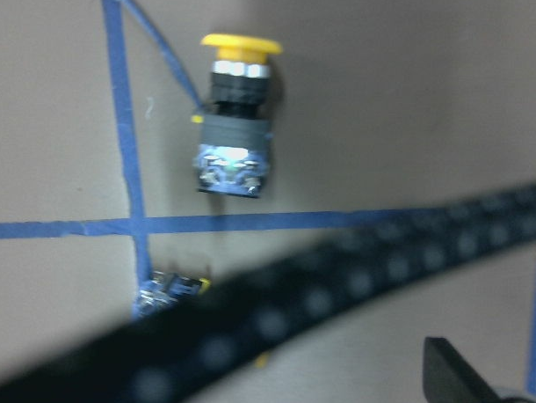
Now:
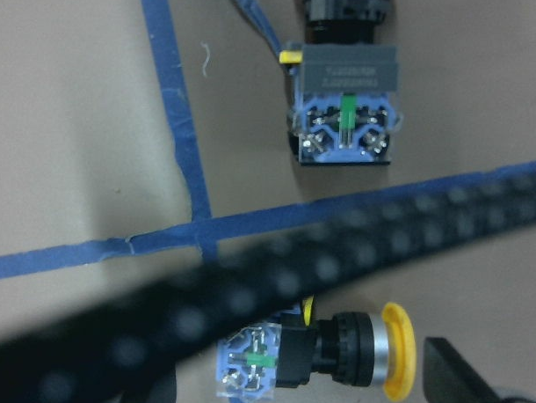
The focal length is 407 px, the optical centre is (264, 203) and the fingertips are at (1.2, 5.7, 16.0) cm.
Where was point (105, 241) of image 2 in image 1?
[67, 223]
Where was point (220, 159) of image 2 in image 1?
[154, 177]
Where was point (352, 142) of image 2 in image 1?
[234, 180]
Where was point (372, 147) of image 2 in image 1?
[247, 185]
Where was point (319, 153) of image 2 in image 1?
[212, 184]
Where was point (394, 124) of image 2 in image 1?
[264, 171]
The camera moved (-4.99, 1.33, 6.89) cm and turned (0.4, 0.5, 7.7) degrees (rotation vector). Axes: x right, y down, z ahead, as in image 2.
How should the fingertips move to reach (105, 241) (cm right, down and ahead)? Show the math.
In image 1: (67, 223)
Lens distortion: small
Without the rotation = (67, 223) rotated by (-0.4, -0.5, -7.7) degrees = (67, 253)
Shift in x = 67 - 105 = -38 px
Pixels from centre = 67 - 264 = -197 px
Depth = (focal length · move right - pixels from centre · move ahead) / shift = (407 · (-4.99) - (-197) · 6.89) / (-38) = (-2030.93 - (-1357.33)) / (-38) = -673.6 / (-38) = 17.7 cm
Right of the camera = (x - centre x) · depth / focal length = (105 - 264) · 17.7 / 407 = -6.9 cm
Down from the camera = (y - centre y) · depth / focal length = (241 - 203) · 17.7 / 407 = 1.7 cm
From the fingertips = (right, down, depth) - fingertips = (-6.9, 1.7, 17.7) - (1.2, 5.7, 16.0) = (-8.1, -4.0, 1.7) cm
Between the fingers? no
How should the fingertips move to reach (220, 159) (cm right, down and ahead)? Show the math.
In image 1: (154, 177)
Lens distortion: small
Without the rotation = (154, 177) rotated by (-0.4, -0.5, -7.7) degrees = (148, 195)
Shift in x = 148 - 220 = -72 px
Pixels from centre = 148 - 264 = -116 px
Depth = (focal length · move right - pixels from centre · move ahead) / shift = (407 · (-4.99) - (-116) · 6.89) / (-72) = (-2030.93 - (-799.24)) / (-72) = -1231.69 / (-72) = 17.1 cm
Right of the camera = (x - centre x) · depth / focal length = (220 - 264) · 17.1 / 407 = -1.8 cm
Down from the camera = (y - centre y) · depth / focal length = (159 - 203) · 17.1 / 407 = -1.8 cm
From the fingertips = (right, down, depth) - fingertips = (-1.8, -1.8, 17.1) - (1.2, 5.7, 16.0) = (-3.0, -7.5, 1.1) cm
Between the fingers? no
